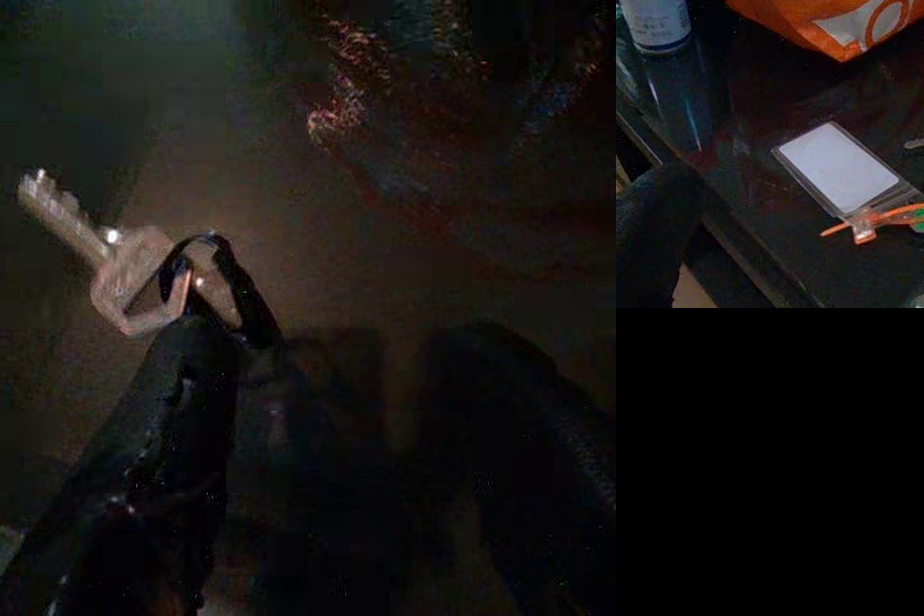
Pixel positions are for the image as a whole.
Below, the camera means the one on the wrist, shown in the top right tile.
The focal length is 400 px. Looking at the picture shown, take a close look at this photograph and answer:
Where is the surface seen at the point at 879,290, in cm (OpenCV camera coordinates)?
(6.7, 8.5, 23.9)

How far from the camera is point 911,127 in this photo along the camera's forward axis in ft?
1.06

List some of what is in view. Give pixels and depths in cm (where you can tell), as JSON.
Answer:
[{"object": "clear card holder", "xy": [839, 167]}, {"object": "orange tag", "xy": [884, 217], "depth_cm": 25.1}]

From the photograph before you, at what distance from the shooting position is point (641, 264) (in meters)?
0.07

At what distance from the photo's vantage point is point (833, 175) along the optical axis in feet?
0.94

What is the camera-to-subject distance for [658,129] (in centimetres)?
35.4

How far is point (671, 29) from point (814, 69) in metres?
0.15

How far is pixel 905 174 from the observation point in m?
0.29

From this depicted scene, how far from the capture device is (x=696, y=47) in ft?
1.38

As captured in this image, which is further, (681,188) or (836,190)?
(836,190)

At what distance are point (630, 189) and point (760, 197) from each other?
21.3 centimetres

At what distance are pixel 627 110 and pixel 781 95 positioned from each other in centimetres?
15.6

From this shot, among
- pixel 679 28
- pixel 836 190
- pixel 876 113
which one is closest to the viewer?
pixel 836 190

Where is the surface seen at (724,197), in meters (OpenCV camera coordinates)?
(-0.034, 0.033, 0.298)

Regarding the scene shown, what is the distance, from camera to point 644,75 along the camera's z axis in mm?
400

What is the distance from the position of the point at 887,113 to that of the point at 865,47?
77 millimetres

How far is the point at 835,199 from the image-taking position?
272 millimetres

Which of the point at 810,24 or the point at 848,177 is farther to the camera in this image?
the point at 810,24
